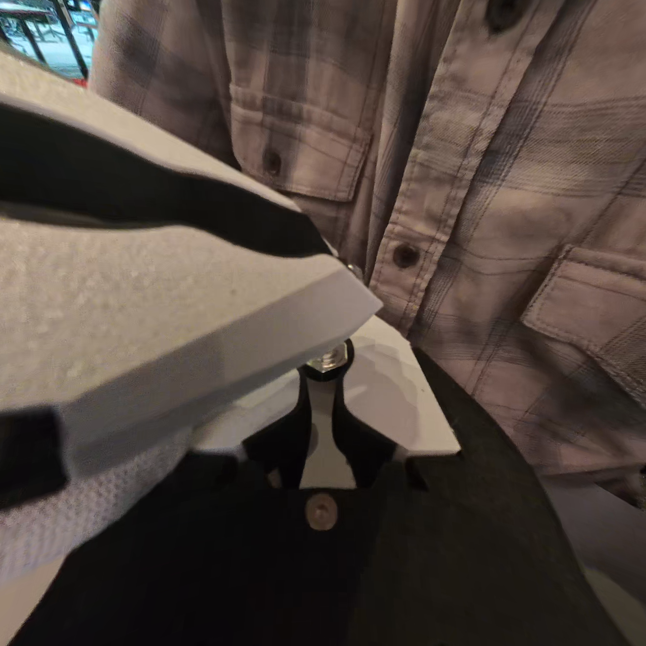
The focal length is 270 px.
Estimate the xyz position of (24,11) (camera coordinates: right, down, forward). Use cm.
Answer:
(-319.1, -332.0, 289.3)

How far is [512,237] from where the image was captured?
0.115 meters

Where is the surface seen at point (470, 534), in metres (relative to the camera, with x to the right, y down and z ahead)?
(0.025, 0.036, 0.046)

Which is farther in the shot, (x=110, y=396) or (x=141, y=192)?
(x=141, y=192)

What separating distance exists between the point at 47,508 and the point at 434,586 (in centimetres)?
5.5

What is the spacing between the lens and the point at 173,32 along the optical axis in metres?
0.156

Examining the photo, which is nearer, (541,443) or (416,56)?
(416,56)

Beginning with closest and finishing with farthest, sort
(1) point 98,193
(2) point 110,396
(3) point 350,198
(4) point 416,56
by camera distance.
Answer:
1. (2) point 110,396
2. (1) point 98,193
3. (4) point 416,56
4. (3) point 350,198

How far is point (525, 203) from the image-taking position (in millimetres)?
108

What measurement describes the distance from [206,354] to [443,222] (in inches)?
5.05

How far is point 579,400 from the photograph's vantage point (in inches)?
5.47

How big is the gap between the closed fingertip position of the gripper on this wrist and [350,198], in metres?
0.064

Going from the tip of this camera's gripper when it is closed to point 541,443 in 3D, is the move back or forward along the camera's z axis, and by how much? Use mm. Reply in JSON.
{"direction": "forward", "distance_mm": 26}

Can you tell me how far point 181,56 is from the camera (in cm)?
16.2

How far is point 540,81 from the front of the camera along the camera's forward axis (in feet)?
0.308

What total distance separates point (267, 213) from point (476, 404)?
0.240ft

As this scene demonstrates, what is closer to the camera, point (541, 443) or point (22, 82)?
point (22, 82)

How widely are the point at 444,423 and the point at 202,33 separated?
0.232 metres

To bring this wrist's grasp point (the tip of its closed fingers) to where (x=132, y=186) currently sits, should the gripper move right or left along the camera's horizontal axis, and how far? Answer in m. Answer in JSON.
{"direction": "left", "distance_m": 0.034}

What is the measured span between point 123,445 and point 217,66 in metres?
0.218

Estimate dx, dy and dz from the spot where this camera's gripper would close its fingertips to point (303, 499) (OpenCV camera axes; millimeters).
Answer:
(-4, 43, -92)

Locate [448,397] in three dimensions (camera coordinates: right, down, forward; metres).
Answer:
(0.035, 0.021, 0.075)

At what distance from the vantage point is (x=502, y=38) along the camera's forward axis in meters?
0.093

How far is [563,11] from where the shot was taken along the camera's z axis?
0.086 m

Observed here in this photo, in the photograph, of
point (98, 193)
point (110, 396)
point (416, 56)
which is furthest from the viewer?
point (416, 56)

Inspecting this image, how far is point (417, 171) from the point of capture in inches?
4.83

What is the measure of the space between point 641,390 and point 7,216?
185 millimetres
